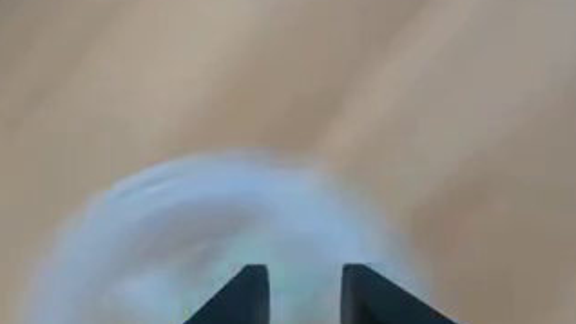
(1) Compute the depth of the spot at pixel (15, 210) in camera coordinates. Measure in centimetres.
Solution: 21.8 cm
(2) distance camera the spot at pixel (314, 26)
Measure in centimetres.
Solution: 21.9 cm
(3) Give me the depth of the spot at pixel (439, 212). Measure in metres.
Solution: 0.207 m
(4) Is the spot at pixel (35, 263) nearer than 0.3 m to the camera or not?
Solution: Yes
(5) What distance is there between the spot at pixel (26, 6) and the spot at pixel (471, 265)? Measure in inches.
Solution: 7.7 in
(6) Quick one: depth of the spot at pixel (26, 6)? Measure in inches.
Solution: 9.1 in
